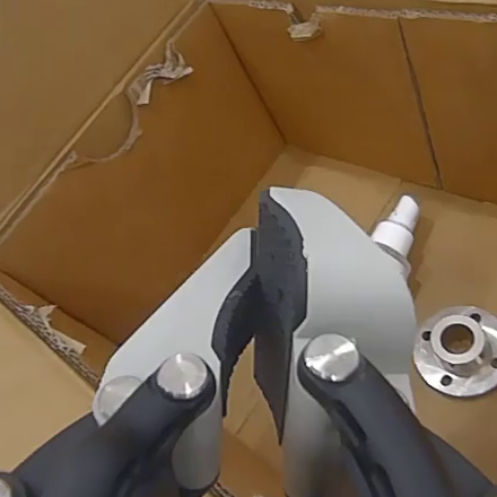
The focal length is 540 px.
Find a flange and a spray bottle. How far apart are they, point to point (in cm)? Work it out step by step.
Flange: pixel (464, 350), depth ≈ 32.2 cm
Spray bottle: pixel (398, 218), depth ≈ 36.2 cm
Offset across the image ≈ 8.6 cm
Depth offset = 36.2 − 32.2 = 4.0 cm
Distance = √(offset across the image² + depth offset²) = √(8.6² + 4.0²) = 9.5 cm
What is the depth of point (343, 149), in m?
0.416
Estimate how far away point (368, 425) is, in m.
0.075
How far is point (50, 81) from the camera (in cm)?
31.1
